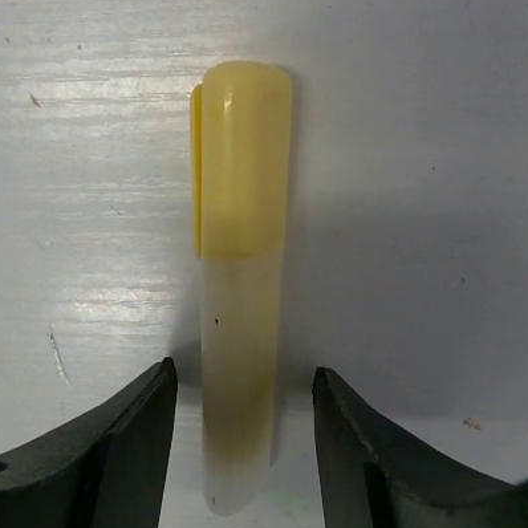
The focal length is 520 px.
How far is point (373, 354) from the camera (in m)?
0.146
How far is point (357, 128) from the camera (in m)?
0.123
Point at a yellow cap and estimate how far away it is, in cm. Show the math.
Pixel: (243, 98)
Endpoints: (241, 63), (241, 256)
Apparent span = 256 - 63 = 193 px
Actual span: about 4.1 cm
Distance from the camera = focal length * actual span / apparent span = 520 * 4.1 / 193 = 11.0 cm
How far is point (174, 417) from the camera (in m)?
0.155
